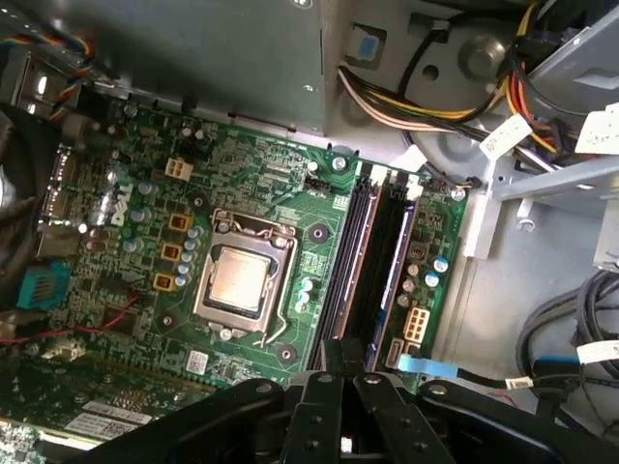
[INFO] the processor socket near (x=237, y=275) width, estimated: 5.0 cm
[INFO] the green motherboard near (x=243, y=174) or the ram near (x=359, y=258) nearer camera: The ram
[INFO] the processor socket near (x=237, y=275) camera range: 22.6 cm
